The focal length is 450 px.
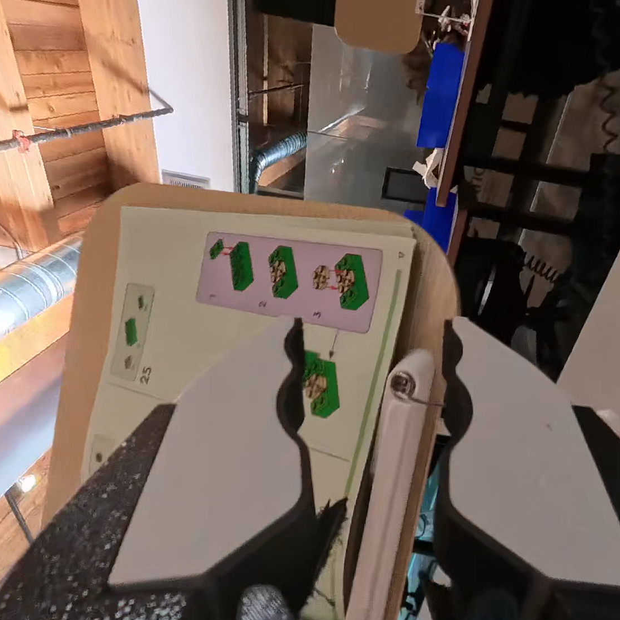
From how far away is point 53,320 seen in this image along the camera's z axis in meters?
2.958

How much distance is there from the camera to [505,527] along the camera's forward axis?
62 mm

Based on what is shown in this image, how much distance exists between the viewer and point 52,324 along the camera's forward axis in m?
2.945

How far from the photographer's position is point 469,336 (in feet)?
0.360

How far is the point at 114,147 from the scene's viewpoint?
4.022 metres

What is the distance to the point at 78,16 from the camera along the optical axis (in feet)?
11.865

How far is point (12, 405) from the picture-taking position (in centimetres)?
256.0

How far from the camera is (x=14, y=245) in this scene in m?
3.159

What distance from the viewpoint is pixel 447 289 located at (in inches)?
7.84
